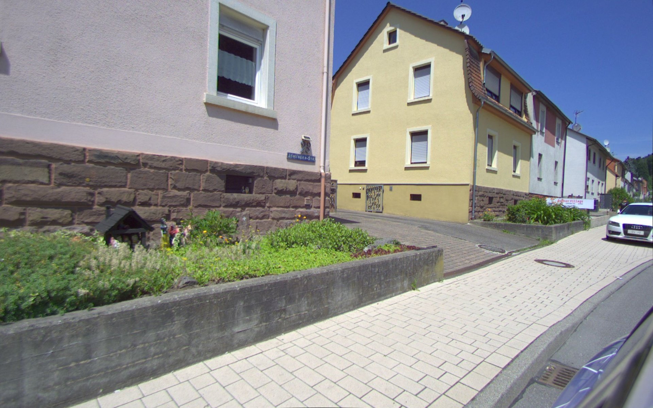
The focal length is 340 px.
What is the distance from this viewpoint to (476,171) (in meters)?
13.3

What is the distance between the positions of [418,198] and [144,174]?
12301 mm

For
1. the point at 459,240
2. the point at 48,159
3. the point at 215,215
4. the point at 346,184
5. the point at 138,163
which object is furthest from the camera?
the point at 346,184

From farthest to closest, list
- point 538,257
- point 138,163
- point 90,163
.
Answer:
point 538,257 → point 138,163 → point 90,163

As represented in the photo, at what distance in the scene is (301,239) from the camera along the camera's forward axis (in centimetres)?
475

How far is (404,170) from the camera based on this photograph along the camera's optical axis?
15.5 metres

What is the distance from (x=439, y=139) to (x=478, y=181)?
88.9 inches

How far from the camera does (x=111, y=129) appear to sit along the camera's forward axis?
475 centimetres

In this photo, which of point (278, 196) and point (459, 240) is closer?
point (278, 196)

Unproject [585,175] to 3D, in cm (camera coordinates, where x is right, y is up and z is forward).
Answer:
(2517, 227, 3229)

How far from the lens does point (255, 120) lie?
638cm

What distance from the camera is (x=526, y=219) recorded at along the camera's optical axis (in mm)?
14122

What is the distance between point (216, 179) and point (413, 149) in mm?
11500

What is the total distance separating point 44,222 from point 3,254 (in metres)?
2.26

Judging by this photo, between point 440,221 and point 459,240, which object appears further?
point 440,221

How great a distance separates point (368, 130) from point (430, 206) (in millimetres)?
5026

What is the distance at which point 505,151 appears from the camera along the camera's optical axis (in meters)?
16.0

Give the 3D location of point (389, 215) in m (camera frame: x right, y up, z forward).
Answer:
(2.76, -0.62, 13.88)

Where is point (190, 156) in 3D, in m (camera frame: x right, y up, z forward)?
(-2.15, 0.68, 5.51)

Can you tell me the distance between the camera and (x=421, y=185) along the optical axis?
14.8 meters

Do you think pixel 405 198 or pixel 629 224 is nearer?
pixel 629 224

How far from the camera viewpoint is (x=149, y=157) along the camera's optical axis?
16.5 feet

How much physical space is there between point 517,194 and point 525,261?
11237 millimetres
